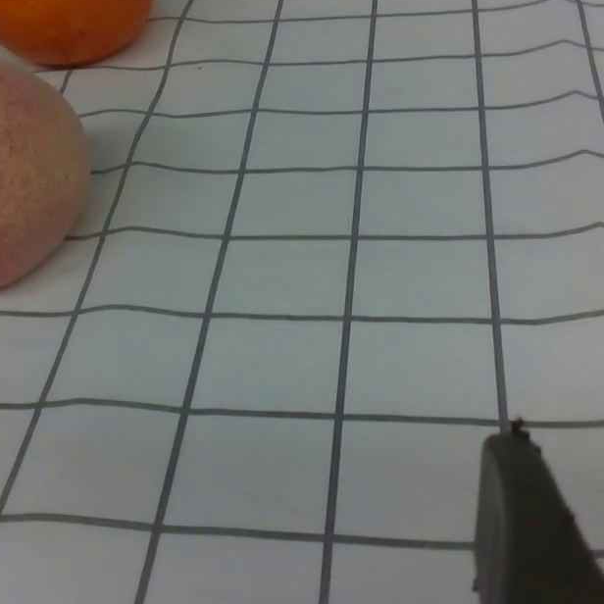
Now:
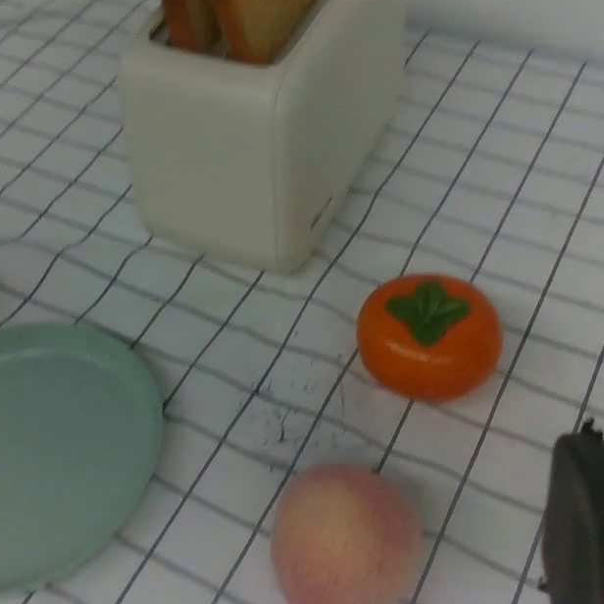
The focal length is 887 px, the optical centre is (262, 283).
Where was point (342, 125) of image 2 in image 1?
out of view
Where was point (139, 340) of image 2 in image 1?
out of view
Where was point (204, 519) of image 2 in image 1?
out of view
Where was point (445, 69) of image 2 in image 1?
out of view
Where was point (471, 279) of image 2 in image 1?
out of view
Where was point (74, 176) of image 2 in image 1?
out of view
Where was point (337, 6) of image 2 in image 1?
out of view
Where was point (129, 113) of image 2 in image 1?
out of view
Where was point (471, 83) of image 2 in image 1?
out of view
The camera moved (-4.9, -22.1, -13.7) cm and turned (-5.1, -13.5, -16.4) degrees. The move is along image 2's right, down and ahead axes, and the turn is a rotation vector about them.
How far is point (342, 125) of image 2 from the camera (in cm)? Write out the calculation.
Same point in image 1: out of view, so can't triangulate
Estimated depth ≈ 60.6 cm
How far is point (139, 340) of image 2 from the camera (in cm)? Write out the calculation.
Same point in image 1: out of view, so can't triangulate
Estimated depth ≈ 61.4 cm
